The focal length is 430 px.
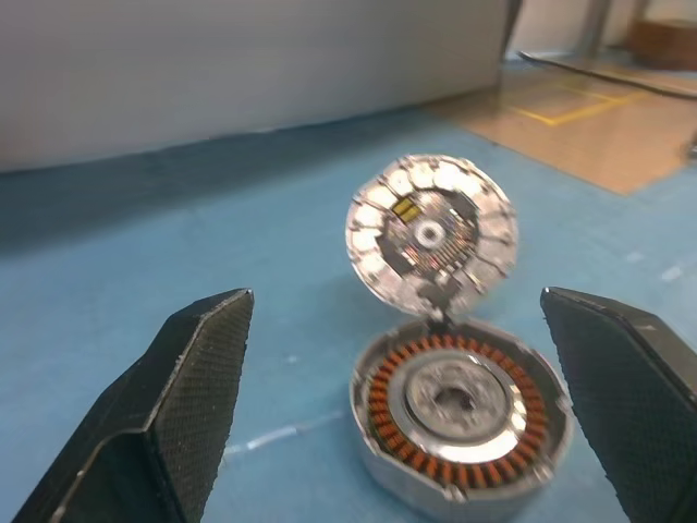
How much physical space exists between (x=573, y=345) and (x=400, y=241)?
0.144 m

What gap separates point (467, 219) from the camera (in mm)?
222

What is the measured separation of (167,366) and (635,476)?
0.257ft

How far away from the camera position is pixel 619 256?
1.103ft

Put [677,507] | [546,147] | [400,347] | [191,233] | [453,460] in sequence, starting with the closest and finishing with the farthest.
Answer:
[677,507] < [453,460] < [400,347] < [191,233] < [546,147]

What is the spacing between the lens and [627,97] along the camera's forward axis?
69.4 cm

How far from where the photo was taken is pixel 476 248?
218 mm

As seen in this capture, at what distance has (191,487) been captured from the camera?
7.0 centimetres

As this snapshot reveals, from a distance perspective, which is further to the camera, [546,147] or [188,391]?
[546,147]

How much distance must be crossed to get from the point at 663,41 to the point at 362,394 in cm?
99.7

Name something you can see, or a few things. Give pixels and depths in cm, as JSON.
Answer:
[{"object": "housing", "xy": [464, 408], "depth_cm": 17.9}]

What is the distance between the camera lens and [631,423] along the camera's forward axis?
0.233 ft

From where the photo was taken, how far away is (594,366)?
82mm

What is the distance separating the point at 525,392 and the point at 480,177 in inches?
4.26

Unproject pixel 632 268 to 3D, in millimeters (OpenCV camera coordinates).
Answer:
(217, 2, 322)

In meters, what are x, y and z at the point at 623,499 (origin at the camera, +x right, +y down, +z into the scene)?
(0.047, 0.040, 0.073)

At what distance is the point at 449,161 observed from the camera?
225 millimetres

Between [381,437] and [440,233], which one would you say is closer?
[381,437]
